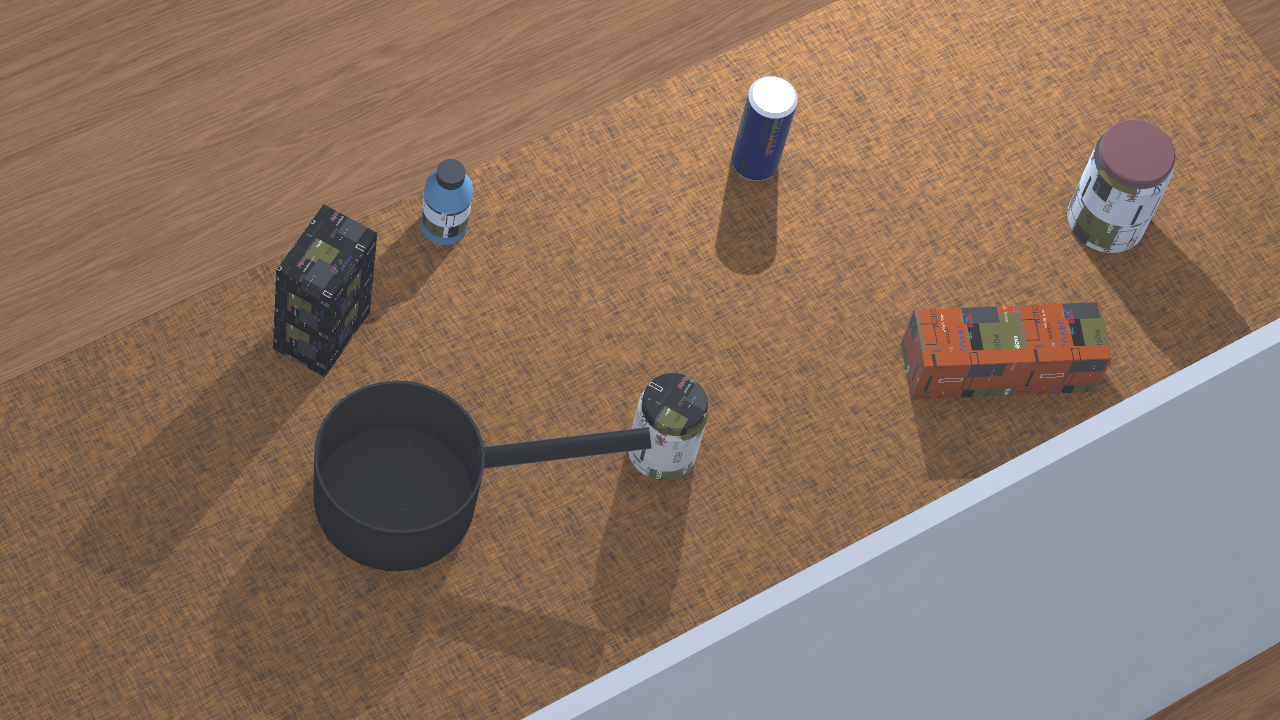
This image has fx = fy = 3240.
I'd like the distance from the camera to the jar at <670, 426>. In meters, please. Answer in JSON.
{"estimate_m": 3.25}
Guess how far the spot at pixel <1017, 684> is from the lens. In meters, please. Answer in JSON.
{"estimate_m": 3.51}
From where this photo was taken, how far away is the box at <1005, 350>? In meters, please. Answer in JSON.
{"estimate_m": 3.39}
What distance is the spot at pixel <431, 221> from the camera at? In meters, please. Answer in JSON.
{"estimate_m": 3.42}
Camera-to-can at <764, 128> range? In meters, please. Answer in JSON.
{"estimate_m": 3.45}
